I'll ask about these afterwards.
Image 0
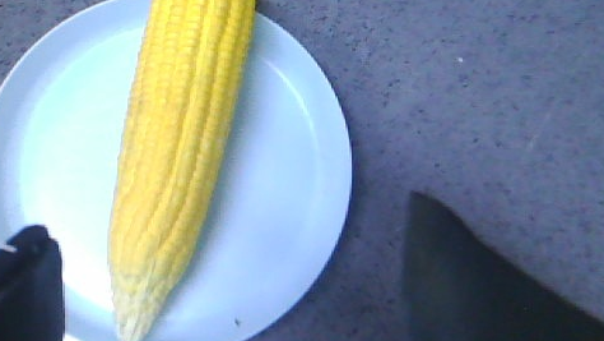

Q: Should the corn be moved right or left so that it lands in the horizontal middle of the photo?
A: right
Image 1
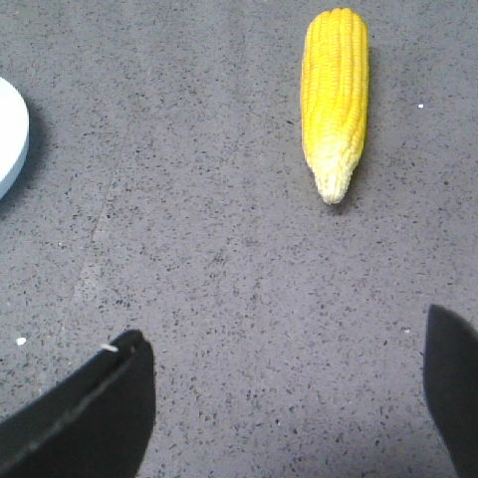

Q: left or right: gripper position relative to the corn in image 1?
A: left
